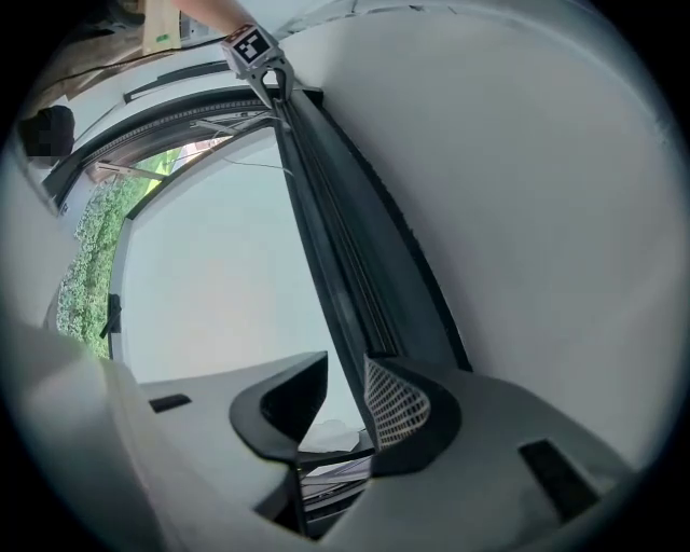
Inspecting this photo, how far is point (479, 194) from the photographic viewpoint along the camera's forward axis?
0.15m

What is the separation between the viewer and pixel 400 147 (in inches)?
8.81

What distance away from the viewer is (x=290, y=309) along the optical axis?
0.27 meters

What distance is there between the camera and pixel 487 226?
0.15 metres

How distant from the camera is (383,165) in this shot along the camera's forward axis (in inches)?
10.74

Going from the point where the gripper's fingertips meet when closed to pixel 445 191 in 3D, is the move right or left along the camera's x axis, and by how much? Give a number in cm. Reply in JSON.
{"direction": "right", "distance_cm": 14.0}

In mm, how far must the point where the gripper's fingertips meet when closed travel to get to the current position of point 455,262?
195

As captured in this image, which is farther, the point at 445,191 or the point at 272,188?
the point at 272,188

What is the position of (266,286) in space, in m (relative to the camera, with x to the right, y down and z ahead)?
(-0.143, 0.025, 0.276)

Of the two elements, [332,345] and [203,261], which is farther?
[203,261]

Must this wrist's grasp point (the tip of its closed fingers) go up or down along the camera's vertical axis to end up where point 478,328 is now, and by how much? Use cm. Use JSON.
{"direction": "down", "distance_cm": 2.4}

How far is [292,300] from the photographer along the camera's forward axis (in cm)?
26.9

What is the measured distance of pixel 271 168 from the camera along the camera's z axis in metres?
0.36

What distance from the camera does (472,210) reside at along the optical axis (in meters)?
0.16

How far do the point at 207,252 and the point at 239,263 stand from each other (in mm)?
101

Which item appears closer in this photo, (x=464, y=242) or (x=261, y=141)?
(x=464, y=242)

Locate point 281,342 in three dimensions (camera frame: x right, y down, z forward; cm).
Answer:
(-10.7, 11.6, 24.9)

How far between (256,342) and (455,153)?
1.335ft

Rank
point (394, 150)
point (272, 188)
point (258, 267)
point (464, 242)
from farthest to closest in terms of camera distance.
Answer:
point (272, 188) → point (258, 267) → point (394, 150) → point (464, 242)

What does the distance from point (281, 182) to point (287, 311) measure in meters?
0.29

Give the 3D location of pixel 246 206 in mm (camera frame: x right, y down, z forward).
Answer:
(-230, -152, 326)

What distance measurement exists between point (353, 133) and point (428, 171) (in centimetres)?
24.7

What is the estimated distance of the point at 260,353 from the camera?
0.794 feet

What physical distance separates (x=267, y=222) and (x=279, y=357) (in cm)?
26.0

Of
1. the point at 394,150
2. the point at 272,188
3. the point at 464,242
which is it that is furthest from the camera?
the point at 272,188

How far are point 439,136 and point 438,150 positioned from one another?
20mm

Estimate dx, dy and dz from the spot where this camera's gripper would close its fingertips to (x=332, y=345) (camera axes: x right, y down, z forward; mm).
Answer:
(-15, 65, 143)
